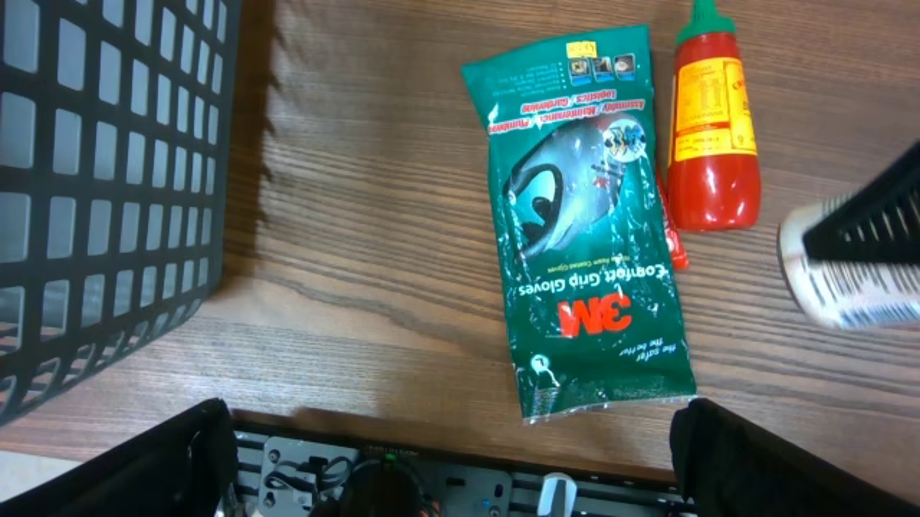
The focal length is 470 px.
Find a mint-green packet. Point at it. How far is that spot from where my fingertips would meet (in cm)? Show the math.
Where the fingertips would meet: pixel (457, 424), depth ~ 9.5 cm
Mint-green packet: pixel (561, 92), depth ~ 34.0 cm
Ahead = object depth - fingertip depth = 34.0 - 9.5 = 24.5 cm
Right of the fingertips ~ 7.4 cm
Down from the fingertips ~ -15.5 cm
Straight-line distance = sqrt(ahead**2 + right**2 + down**2) = sqrt(24.5**2 + 7.4**2 + (-15.5)**2) = 29.9 cm
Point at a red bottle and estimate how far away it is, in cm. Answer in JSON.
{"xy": [713, 170], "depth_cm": 32.3}
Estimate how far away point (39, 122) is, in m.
0.182
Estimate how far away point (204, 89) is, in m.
0.314
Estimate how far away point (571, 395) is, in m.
0.374
